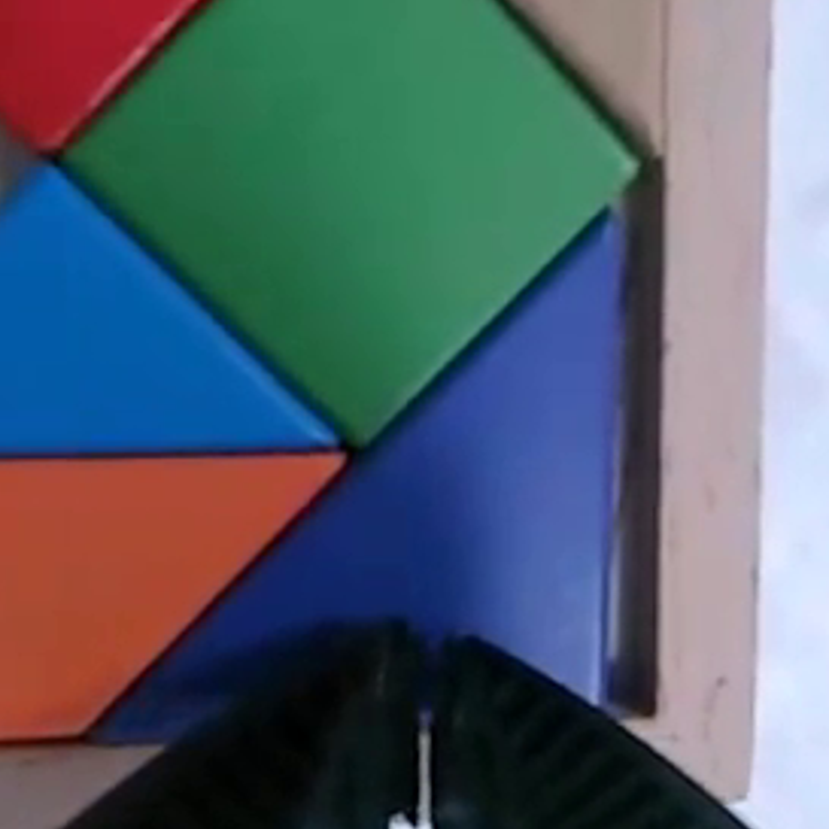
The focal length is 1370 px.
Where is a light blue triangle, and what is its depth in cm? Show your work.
Location: (53, 341)
Endpoints: (49, 168), (54, 453)
Apparent size = √((54 − 49)² + (453 − 168)²) = 285 px
True size ≈ 2.3 cm
Depth = focal length × true size / apparent size = 1370 × 2.3 / 285 = 11.1 cm
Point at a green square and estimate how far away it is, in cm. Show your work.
Location: (350, 156)
Endpoints: (210, 5), (508, 303)
Apparent size = √((508 − 210)² + (303 − 5)²) = 421 px
True size ≈ 3.4 cm
Depth = focal length × true size / apparent size = 1370 × 3.4 / 421 = 11.1 cm
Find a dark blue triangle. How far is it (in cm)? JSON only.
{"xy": [466, 523], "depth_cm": 12.2}
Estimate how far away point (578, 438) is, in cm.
12.2
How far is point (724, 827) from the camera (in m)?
0.10
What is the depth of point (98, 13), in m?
0.11
